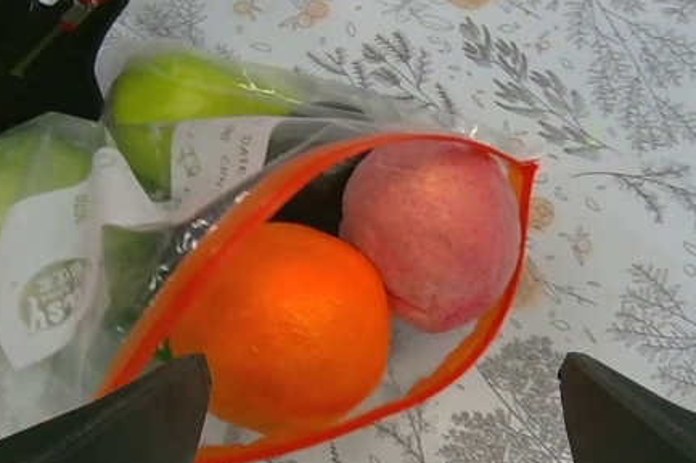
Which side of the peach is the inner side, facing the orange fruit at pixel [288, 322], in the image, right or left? left
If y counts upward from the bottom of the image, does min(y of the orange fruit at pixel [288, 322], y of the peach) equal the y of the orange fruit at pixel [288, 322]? yes
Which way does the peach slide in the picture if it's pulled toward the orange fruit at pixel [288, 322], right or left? left
